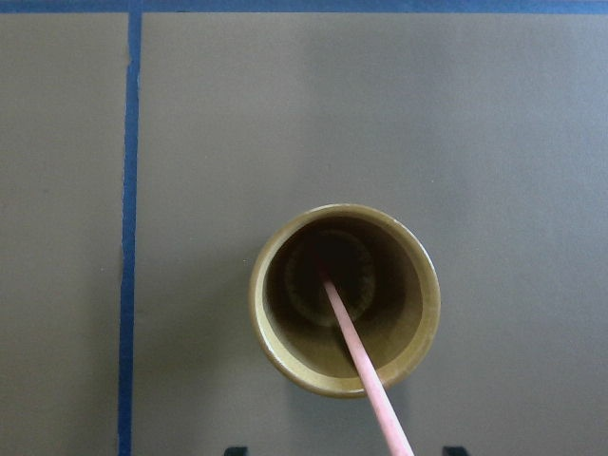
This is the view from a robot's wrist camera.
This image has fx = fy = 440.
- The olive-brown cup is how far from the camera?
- 191 mm
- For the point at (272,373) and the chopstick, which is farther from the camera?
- The point at (272,373)
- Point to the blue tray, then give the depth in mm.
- Not in the image
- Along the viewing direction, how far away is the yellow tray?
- Not in the image
